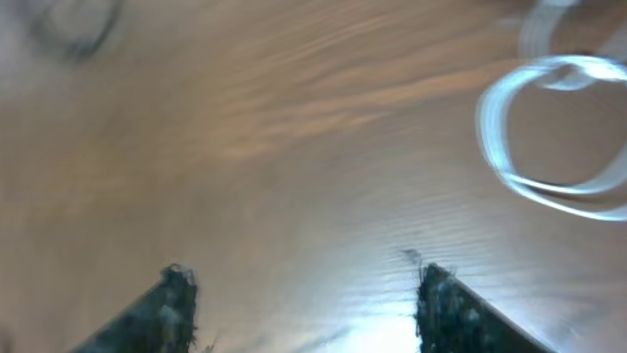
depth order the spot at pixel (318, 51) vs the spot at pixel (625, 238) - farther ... The spot at pixel (318, 51).
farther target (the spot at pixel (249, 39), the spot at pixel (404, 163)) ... The spot at pixel (249, 39).
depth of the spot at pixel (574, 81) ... 0.309m.
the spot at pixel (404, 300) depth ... 0.360m.
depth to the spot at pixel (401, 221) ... 0.359m.
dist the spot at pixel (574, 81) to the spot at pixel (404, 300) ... 0.219m.
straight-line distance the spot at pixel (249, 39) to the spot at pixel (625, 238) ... 0.360m.
